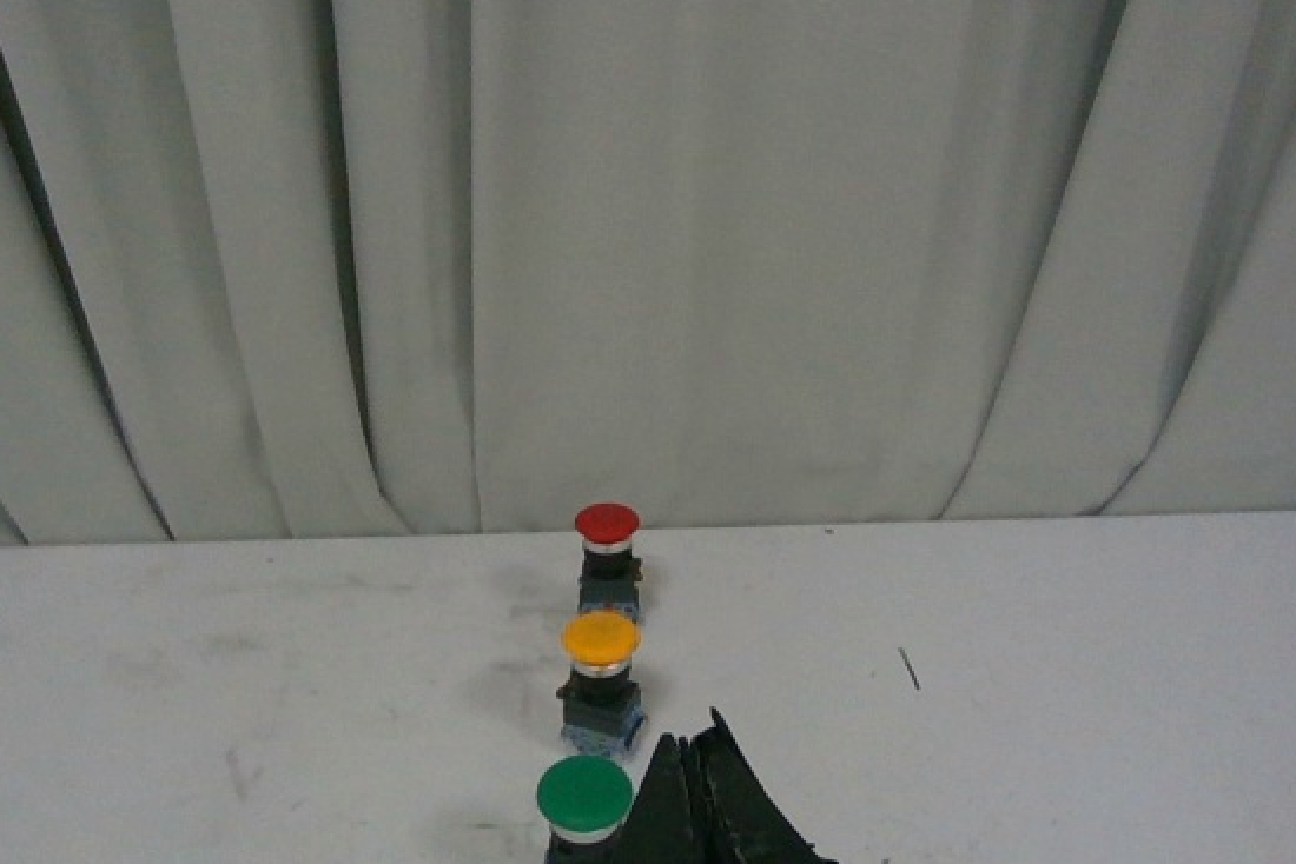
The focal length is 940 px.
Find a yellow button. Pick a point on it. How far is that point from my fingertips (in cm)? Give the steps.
Where the fingertips would meet: at (650, 751), depth ≈ 10.0 cm
Yellow button: at (599, 636), depth ≈ 45.6 cm
Forward = object depth - fingertip depth = 45.6 - 10.0 = 35.6 cm
Right of the fingertips ≈ 0.3 cm
Down from the fingertips ≈ 2.4 cm
Distance = √(forward² + right² + down²) = √(35.6² + 0.3² + 2.4²) = 35.7 cm
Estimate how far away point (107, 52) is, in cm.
48.3
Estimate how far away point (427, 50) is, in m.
0.483
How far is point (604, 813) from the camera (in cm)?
36.3
